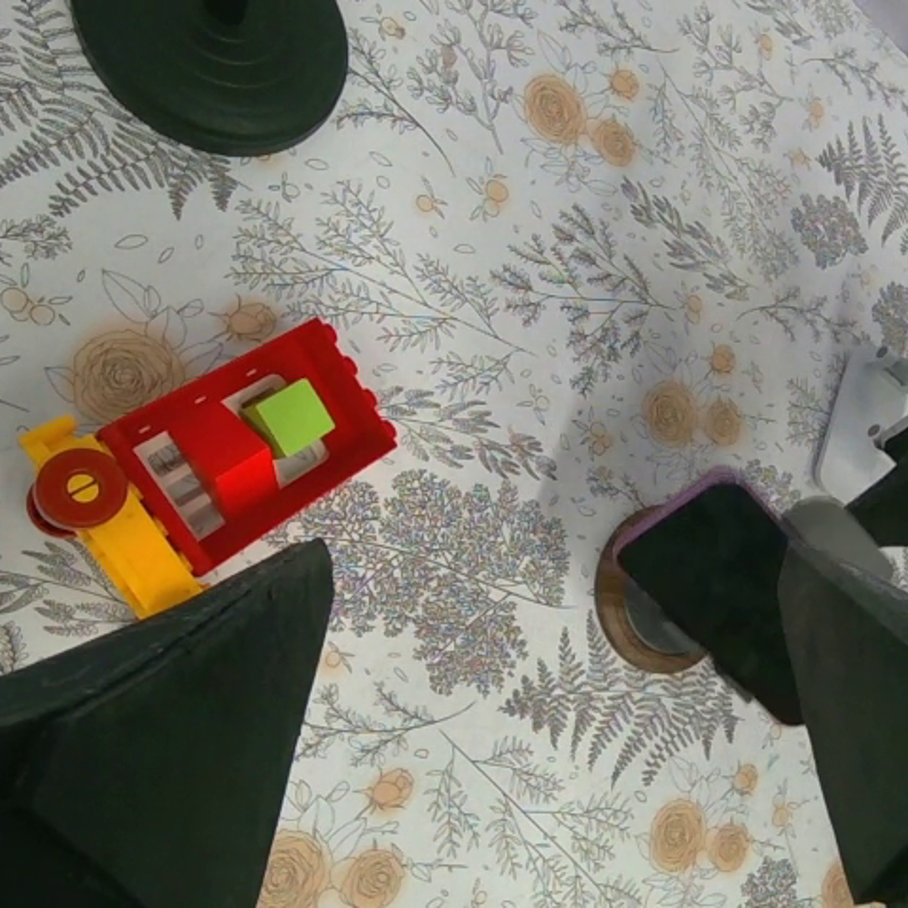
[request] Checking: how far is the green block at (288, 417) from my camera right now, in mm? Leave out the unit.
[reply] 332
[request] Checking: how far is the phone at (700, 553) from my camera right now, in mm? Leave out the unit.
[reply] 367
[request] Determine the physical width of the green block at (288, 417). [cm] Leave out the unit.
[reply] 2.7
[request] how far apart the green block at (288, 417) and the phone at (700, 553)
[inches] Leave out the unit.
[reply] 7.4
